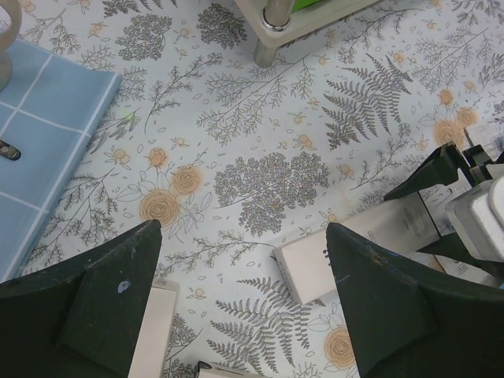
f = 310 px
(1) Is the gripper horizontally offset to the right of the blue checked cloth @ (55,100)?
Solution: yep
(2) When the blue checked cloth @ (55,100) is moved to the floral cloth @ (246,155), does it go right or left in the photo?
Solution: right
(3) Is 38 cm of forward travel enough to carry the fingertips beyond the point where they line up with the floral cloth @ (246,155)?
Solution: yep
